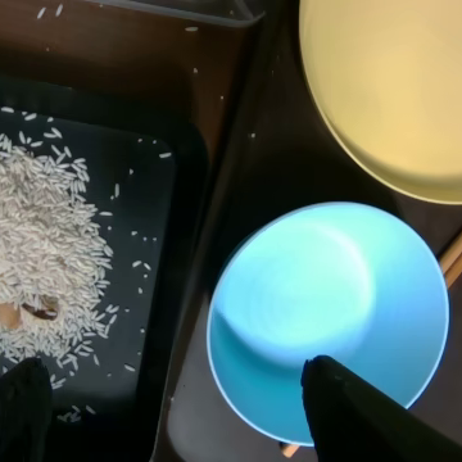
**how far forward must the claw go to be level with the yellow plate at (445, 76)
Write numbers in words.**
eighteen centimetres

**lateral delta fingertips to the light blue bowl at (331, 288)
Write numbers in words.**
right nine centimetres

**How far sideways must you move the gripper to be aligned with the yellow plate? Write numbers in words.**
right fifteen centimetres

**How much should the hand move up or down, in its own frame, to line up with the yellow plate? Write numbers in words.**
up five centimetres

